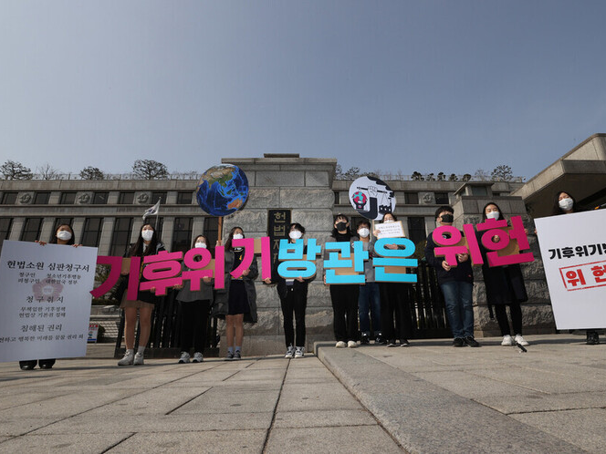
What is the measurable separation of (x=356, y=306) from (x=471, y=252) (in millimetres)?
1873

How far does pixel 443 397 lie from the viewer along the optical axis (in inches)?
59.4

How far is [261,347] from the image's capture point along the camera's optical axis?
6430 millimetres

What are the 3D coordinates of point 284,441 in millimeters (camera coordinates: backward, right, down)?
(-1152, -63, 735)

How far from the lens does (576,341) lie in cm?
470

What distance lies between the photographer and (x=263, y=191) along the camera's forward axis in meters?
7.55

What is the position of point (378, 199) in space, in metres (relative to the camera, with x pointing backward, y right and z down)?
(-9.83, 2.22, -0.82)

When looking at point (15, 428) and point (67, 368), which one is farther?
point (67, 368)

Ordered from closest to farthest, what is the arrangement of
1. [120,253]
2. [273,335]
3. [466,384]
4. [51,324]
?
[466,384], [51,324], [273,335], [120,253]

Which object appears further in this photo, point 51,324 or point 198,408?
point 51,324

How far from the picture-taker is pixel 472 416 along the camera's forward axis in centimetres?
120

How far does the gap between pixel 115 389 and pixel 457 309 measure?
4.13 meters

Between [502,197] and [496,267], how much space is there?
3.67 metres

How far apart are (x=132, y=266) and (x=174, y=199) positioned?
40688 millimetres

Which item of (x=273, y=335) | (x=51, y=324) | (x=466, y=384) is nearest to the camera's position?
(x=466, y=384)

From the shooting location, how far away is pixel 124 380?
309 cm

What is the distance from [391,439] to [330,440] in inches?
8.1

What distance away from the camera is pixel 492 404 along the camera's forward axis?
1.41 m

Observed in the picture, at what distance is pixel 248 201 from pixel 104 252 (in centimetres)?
3957

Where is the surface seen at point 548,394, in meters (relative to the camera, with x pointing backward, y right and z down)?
(-1.57, 1.17, 0.80)

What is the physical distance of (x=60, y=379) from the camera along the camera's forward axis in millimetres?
3516

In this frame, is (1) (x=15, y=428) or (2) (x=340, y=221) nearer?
(1) (x=15, y=428)

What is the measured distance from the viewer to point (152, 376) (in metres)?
3.40
